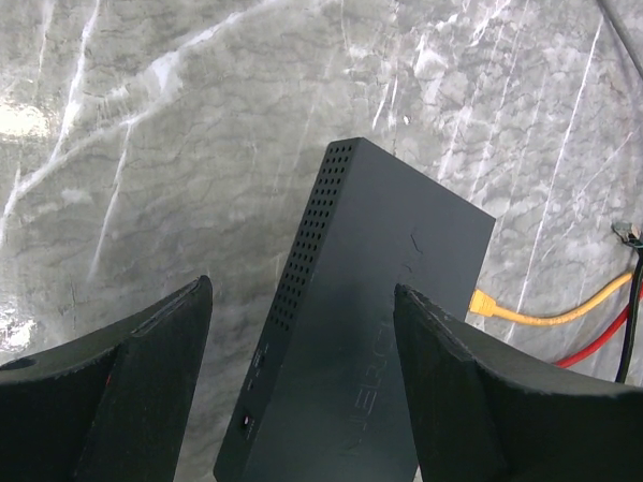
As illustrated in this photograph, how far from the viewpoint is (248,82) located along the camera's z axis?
0.174 m

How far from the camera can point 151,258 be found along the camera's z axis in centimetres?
16.1

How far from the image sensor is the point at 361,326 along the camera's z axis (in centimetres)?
18.5

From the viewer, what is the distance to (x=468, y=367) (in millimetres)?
78

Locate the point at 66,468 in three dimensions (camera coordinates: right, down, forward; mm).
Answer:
(-42, 37, 68)

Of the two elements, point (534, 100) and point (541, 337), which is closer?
point (534, 100)

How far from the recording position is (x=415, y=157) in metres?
0.225

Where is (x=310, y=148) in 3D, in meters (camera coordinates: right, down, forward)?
(-0.005, -0.042, 0.192)

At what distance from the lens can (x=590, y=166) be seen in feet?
1.040

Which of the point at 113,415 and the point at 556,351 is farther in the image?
the point at 556,351

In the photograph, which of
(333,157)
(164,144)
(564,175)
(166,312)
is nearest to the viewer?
(166,312)

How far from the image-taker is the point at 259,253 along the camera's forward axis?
0.604 ft

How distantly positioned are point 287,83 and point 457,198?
99 millimetres

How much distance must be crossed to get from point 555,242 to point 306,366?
0.733 ft

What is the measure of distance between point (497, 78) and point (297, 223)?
0.160m

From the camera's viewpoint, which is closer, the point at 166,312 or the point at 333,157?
the point at 166,312

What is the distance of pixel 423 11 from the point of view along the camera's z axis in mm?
218

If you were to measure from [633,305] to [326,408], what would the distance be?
31.5 cm

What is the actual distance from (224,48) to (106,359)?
0.437ft

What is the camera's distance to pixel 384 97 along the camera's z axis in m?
0.211

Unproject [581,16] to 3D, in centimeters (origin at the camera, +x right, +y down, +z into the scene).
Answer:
(18.1, -15.6, 29.1)

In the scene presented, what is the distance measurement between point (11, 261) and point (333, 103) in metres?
0.143

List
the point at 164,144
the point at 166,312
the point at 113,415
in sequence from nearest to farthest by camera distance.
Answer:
the point at 113,415, the point at 166,312, the point at 164,144
